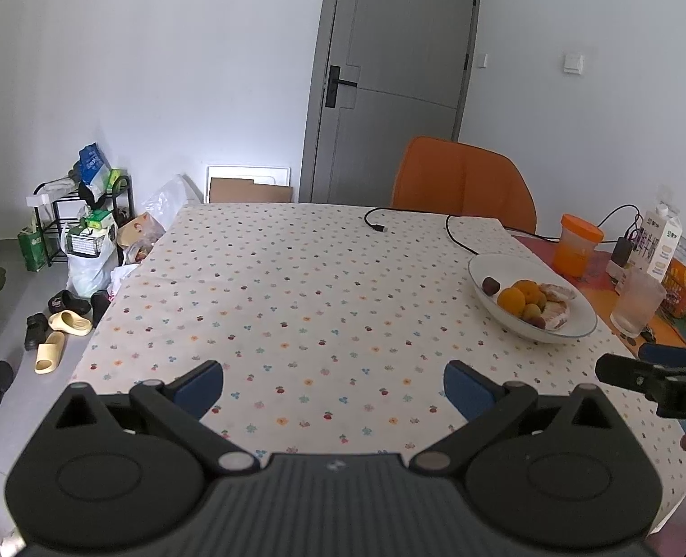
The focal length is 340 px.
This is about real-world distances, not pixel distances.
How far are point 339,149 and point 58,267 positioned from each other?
1.91m

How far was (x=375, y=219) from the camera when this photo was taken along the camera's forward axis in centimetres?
63.9

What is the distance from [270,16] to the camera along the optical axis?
1309 mm

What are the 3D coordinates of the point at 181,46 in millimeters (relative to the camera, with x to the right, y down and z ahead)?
(-834, -1220, 1292)

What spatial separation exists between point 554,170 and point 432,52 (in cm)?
98.6

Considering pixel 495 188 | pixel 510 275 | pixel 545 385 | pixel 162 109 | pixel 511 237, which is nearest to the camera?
pixel 545 385

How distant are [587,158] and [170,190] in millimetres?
1840

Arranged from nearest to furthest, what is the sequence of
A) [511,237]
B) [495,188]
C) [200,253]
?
[200,253] < [511,237] < [495,188]

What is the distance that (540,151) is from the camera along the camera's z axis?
3.814 ft

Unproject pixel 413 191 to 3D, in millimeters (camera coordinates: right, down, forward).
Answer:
(184, -226, 838)

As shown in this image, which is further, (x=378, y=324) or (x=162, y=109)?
(x=162, y=109)

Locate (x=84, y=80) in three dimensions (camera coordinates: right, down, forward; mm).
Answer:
(-1449, -1129, 1210)

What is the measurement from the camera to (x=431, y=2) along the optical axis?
53.22 inches

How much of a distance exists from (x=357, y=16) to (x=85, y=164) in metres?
1.61

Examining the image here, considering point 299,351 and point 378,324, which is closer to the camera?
point 299,351

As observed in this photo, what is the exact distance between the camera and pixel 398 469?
0.183 feet

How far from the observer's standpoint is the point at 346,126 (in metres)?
1.69

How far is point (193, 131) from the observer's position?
5.098 feet

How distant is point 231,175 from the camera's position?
170.2 centimetres

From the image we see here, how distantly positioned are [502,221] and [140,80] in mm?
1849

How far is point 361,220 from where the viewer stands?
625mm

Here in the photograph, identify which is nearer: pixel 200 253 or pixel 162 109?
pixel 200 253

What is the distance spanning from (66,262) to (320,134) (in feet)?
5.87
